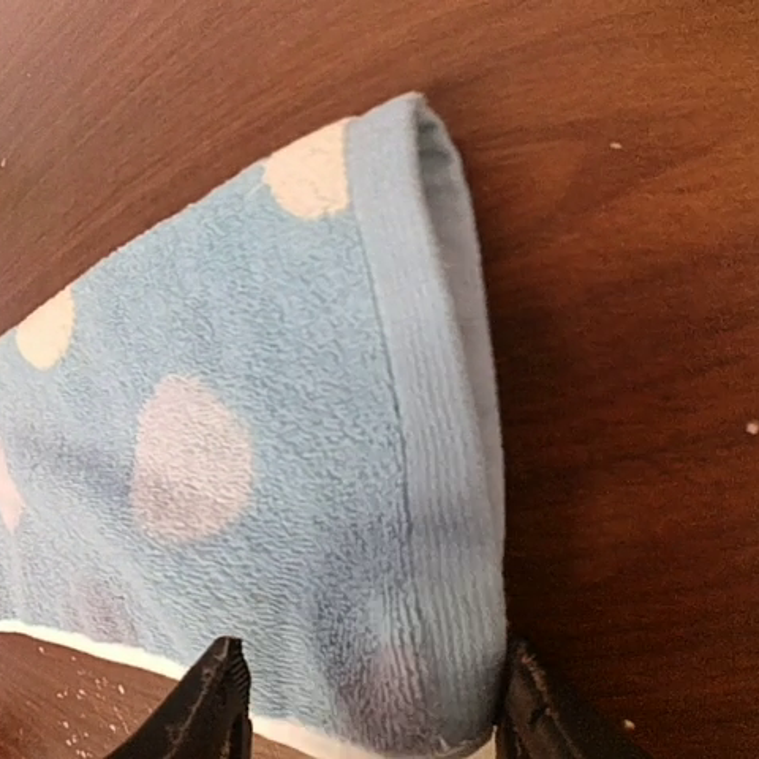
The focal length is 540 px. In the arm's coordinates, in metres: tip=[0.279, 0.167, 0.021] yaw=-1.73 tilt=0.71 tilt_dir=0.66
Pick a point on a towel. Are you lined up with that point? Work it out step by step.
Towel: at (234, 435)
Where the gripper would land, going straight down: (372, 663)
Gap right in the picture ≈ -0.036 m
Gap up in the picture ≈ 0.043 m
Picture right, in the arm's axes = (cos(yaw), sin(yaw)) = (cos(-1.73), sin(-1.73)) = (-0.159, -0.987)
Picture up, in the arm's axes = (-sin(yaw), cos(yaw)) = (0.987, -0.159)
Move = gap right × picture right + gap up × picture up = -0.036 × (-0.159, -0.987) + 0.043 × (0.987, -0.159) = (0.048, 0.029) m
Target = tip + move = (0.279, 0.167) + (0.048, 0.029) = (0.327, 0.196) m
Length of the move = √(0.048² + 0.029²) = 0.056 m
Lined up (within 0.02 m)? 0.056 ≥ 0.02, so no
